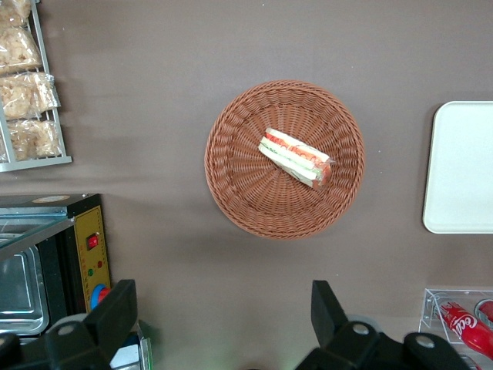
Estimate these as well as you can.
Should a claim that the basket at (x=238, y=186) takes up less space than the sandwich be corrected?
yes

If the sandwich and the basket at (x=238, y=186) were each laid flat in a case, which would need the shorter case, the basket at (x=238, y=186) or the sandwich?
the sandwich

